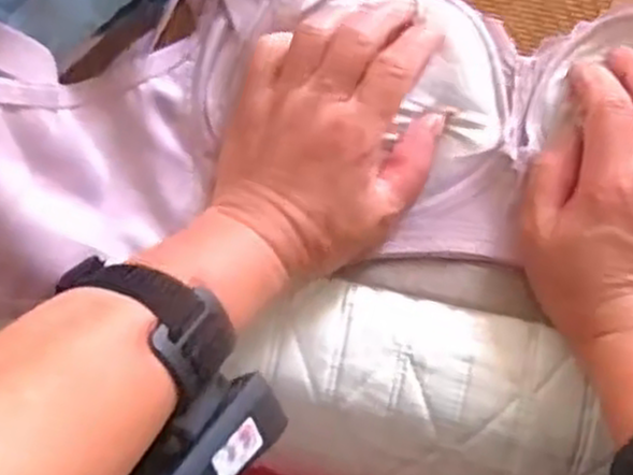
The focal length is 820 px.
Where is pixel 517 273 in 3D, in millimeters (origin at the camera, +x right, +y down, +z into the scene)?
(93, 16, 375)

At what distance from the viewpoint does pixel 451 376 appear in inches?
14.99

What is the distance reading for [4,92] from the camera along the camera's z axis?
0.339 metres

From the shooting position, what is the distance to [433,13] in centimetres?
38.3

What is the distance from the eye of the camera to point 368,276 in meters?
0.397

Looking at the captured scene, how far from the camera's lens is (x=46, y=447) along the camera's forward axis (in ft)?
0.822

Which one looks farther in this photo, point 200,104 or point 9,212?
point 200,104

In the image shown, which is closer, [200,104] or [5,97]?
[5,97]

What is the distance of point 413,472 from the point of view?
1.309 feet

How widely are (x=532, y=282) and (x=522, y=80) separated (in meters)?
0.096

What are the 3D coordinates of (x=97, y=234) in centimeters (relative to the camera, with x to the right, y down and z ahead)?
(-9.7, -0.2, 37.8)

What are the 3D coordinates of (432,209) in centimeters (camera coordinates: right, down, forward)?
(5.6, -1.4, 38.8)

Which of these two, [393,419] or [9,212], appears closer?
[9,212]

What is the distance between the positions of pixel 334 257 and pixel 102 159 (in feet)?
0.381

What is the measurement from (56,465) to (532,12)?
0.926ft

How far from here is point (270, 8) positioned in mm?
382

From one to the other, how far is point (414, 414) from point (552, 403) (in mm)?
64

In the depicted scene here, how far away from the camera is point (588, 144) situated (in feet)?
1.147

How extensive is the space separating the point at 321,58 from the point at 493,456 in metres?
0.201

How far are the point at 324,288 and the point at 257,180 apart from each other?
0.066 m

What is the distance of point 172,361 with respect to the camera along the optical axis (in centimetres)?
30.3
